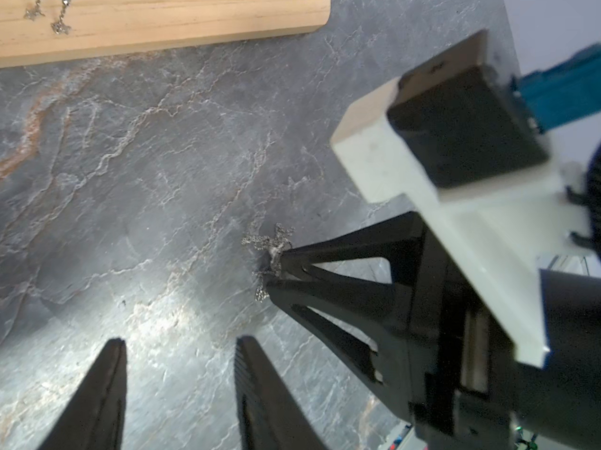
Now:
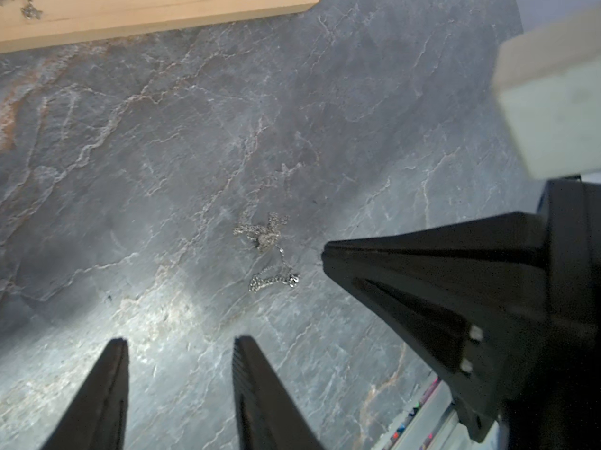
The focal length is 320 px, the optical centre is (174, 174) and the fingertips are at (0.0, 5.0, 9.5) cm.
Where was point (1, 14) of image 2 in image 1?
[32, 28]
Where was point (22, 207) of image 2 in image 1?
[44, 212]
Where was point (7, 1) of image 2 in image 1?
[38, 16]
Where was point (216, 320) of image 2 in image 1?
[224, 327]
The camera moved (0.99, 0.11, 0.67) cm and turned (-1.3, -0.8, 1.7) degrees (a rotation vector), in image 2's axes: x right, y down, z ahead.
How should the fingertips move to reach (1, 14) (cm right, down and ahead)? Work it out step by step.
In image 1: (32, 28)
Lens distortion: small
Without the rotation = (32, 28) rotated by (1.3, 0.8, -1.7) degrees = (31, 24)
Disparity in x = 31 - 1 = 30 px
Pixels from centre = 31 - 174 = -143 px
Depth = (focal length × move right - pixels from centre × move ahead) / disparity = (320 × 0.99 - (-143) × 0.67) / 30 = (316.8 - (-95.81)) / 30 = 412.61 / 30 = 13.8 cm
Right of the camera ≈ -7.5 cm
Down from the camera ≈ -6.5 cm
Offset = (right, down, depth) - fingertips = (-7.5, -6.5, 13.8) - (0.0, 5.0, 9.5) = (-7.5, -11.5, 4.3) cm
Is that point where the fingertips would close? no
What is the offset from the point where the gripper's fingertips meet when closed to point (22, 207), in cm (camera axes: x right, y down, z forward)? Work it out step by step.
In image 1: (44, 212)
Lens distortion: small
Without the rotation = (44, 212) rotated by (1.3, 0.8, -1.7) degrees = (51, 208)
Disparity in x = 51 - 22 = 29 px
Pixels from centre = 51 - 174 = -123 px
Depth = (focal length × move right - pixels from centre × move ahead) / disparity = (320 × 0.99 - (-123) × 0.67) / 29 = (316.8 - (-82.41)) / 29 = 399.21 / 29 = 13.8 cm
Right of the camera = (x - centre x) × depth / focal length = (22 - 174) × 13.8 / 320 = -6.6 cm
Down from the camera = (y - centre y) × depth / focal length = (207 - 174) × 13.8 / 320 = 1.4 cm
Offset = (right, down, depth) - fingertips = (-6.6, 1.4, 13.8) - (0.0, 5.0, 9.5) = (-6.6, -3.6, 4.3) cm
Is that point where the fingertips would close? no
